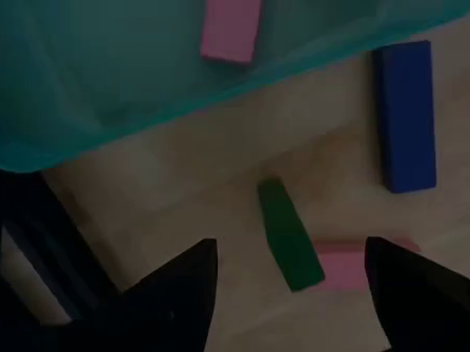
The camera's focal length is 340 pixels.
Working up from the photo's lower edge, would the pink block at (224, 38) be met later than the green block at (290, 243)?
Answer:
yes
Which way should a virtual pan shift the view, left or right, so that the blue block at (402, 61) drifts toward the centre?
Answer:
right
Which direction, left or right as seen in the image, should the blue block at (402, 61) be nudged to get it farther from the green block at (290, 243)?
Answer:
right
